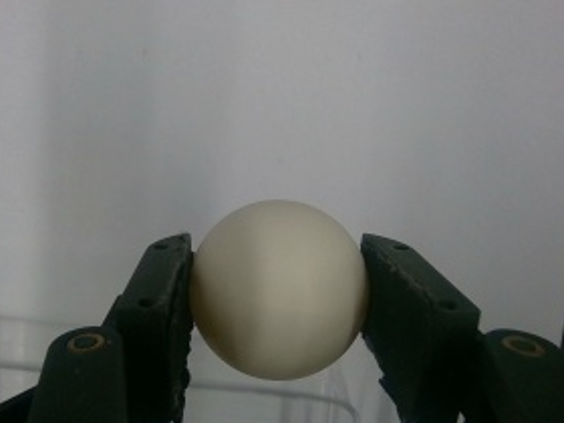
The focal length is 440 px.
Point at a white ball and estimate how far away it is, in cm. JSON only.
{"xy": [276, 274], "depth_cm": 7.7}
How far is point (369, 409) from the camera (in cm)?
28.0
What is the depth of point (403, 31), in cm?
24.6
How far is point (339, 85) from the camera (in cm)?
25.4
